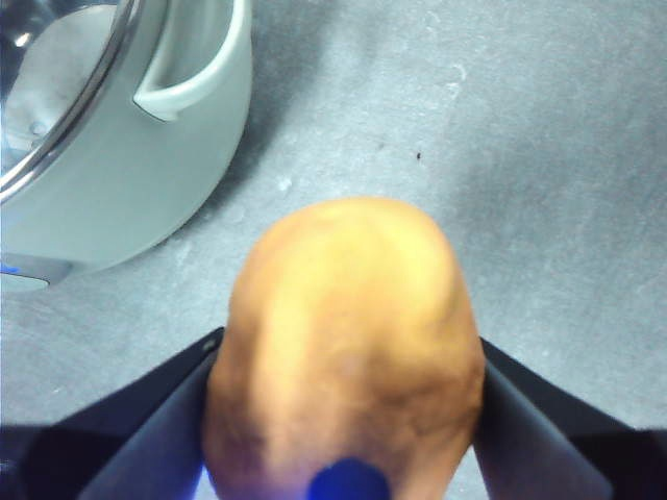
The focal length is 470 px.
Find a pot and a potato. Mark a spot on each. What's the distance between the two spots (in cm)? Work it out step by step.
Pot: at (116, 136), depth ≈ 19.5 cm
Potato: at (349, 345), depth ≈ 8.1 cm
Offset in the image plane ≈ 11.3 cm
Depth offset = 19.5 - 8.1 = 11.4 cm
Straight-line distance = √(offset in the image plane² + depth offset²) = √(11.3² + 11.4²) = 16.1 cm
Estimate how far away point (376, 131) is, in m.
0.299
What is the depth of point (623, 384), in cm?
26.3
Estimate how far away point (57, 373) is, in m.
0.315
